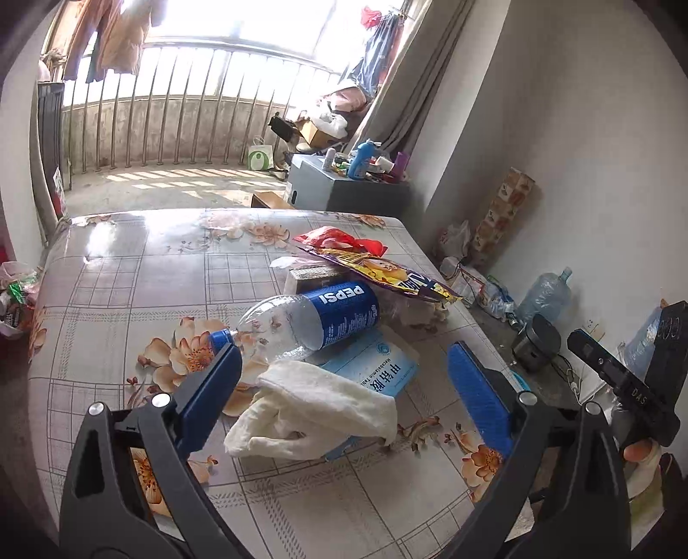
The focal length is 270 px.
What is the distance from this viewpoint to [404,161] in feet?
4.248

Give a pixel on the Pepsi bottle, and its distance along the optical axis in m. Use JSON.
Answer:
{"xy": [310, 318], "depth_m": 0.248}

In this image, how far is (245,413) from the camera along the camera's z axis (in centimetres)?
17.2

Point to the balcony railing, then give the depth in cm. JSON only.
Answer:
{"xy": [171, 128], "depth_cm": 153.2}

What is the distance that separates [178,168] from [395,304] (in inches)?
83.63

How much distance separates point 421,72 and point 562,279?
1.474 metres

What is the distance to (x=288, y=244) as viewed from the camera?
42.5 cm

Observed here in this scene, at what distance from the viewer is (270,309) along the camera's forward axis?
0.769ft

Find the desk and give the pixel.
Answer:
(107, 275)

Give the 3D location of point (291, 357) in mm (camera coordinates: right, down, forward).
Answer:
(-58, 88, 264)

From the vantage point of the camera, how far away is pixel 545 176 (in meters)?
1.290

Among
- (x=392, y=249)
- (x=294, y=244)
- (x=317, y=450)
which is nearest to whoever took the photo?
(x=317, y=450)

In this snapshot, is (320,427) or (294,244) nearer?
(320,427)

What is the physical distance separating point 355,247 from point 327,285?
130 mm

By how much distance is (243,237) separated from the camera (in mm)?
399

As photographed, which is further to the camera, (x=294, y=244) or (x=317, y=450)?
(x=294, y=244)

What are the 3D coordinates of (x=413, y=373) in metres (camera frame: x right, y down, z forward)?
(0.071, 0.105, 0.259)

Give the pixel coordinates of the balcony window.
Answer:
(241, 16)

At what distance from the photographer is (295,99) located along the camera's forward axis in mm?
1916

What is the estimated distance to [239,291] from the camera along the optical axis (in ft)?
1.025

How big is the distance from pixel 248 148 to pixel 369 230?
78.28 inches
